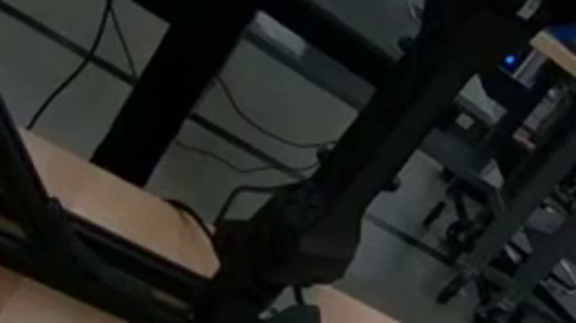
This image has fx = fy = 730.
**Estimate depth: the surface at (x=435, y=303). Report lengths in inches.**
That's 103.1 inches.

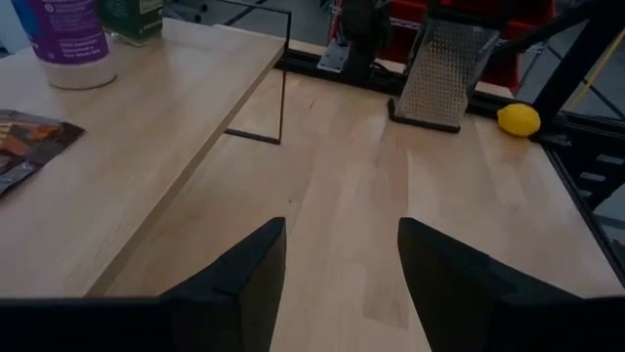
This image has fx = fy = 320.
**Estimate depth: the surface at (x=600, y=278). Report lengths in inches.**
That's 14.6 inches.

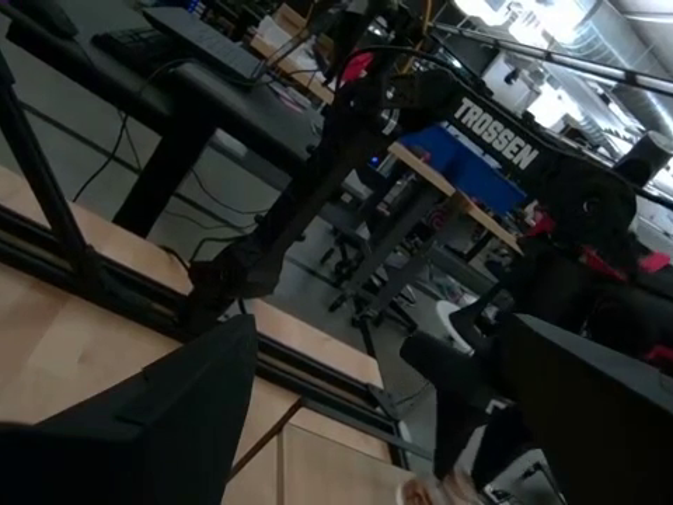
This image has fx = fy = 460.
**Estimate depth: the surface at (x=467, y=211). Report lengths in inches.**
That's 96.8 inches.

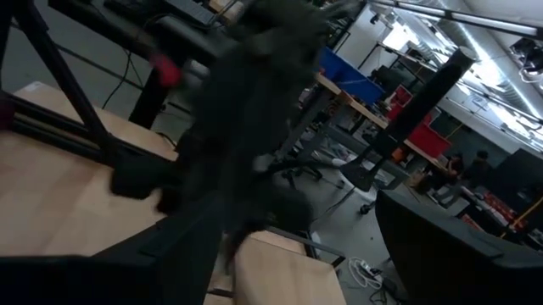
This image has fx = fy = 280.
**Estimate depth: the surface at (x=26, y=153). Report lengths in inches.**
That's 18.6 inches.

